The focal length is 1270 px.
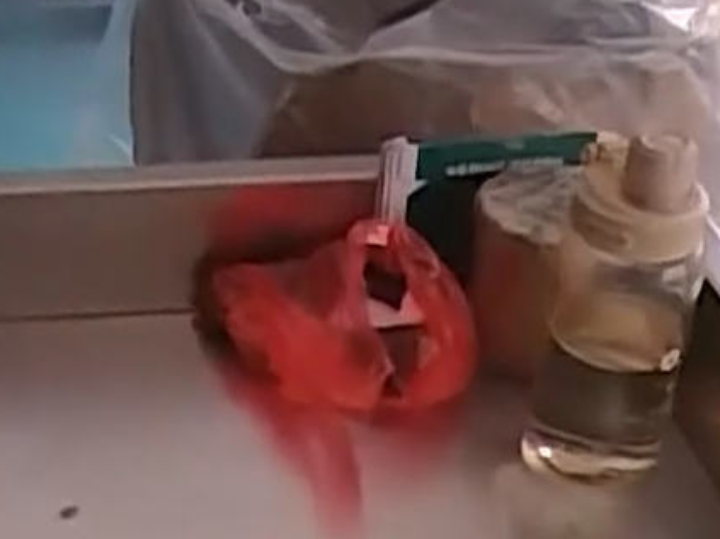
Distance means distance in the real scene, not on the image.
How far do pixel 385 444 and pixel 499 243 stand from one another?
146mm

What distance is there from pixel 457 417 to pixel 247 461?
14.2cm

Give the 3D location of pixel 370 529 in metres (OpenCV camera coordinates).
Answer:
(0.006, 0.165, 0.810)

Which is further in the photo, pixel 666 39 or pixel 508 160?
pixel 666 39

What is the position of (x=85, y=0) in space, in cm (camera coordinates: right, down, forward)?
(-57.1, -56.1, 261.8)

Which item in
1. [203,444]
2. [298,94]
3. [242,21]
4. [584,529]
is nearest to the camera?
[584,529]

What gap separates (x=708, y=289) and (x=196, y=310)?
1.112ft

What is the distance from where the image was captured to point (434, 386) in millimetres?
795

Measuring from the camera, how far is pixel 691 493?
2.547 ft

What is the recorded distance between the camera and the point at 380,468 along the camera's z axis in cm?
81.7

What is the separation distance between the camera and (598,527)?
0.76 meters

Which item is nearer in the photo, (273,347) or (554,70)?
(273,347)

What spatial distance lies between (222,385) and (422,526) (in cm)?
16.3

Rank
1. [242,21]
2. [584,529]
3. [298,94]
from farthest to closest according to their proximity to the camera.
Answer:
[242,21] > [298,94] > [584,529]

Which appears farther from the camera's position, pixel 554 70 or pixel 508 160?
pixel 554 70

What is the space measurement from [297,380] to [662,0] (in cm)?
46.4

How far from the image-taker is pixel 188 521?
0.82 metres

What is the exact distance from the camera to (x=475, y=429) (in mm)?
820

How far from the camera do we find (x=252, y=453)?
84.0cm

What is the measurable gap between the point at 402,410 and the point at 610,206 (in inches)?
8.04

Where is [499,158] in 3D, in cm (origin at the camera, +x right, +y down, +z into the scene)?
(9.2, -7.3, 85.1)

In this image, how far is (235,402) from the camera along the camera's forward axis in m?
0.84

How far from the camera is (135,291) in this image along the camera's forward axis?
856 millimetres
